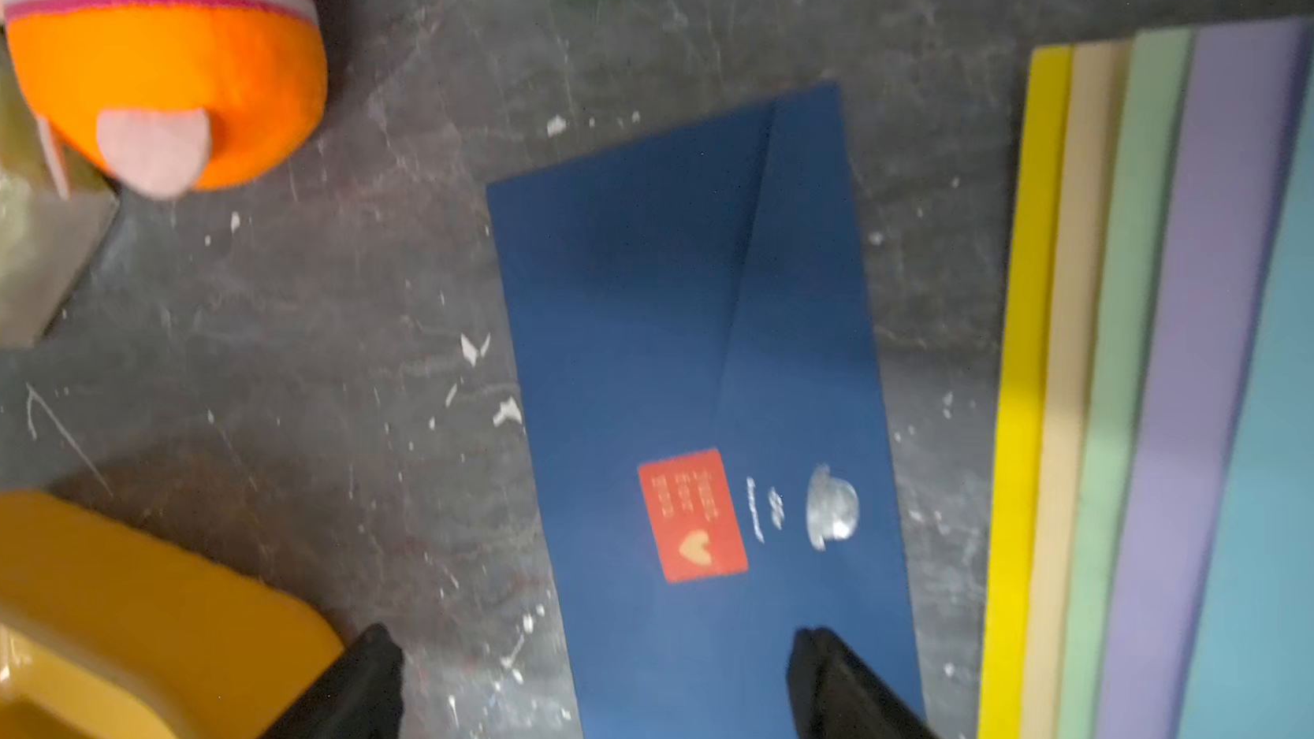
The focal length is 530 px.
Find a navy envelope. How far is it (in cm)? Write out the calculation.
Location: (694, 366)
Edge pixels: (537, 496), (888, 440)
Size in the image = √((888 - 537)² + (496 - 440)²) = 355 px
True size ≈ 11.1 cm
Distance from the camera = focal length × true size / size in the image = 530 × 11.1 / 355 = 16.6 cm
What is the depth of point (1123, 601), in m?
0.14
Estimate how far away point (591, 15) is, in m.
0.16
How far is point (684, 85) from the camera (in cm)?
15.6
